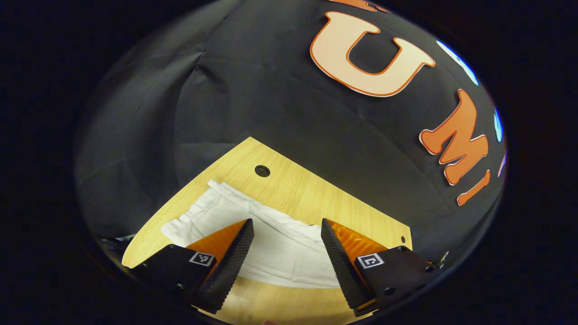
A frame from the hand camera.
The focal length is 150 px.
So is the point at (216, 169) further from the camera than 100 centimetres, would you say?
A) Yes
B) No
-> B) No
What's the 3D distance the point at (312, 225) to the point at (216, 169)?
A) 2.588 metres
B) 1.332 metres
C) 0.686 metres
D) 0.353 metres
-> D) 0.353 metres
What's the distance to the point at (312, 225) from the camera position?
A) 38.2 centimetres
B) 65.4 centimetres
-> A) 38.2 centimetres
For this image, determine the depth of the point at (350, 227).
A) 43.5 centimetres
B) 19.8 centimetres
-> A) 43.5 centimetres
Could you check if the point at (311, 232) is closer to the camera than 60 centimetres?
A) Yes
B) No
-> A) Yes
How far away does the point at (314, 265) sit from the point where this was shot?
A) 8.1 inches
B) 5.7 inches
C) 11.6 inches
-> C) 11.6 inches
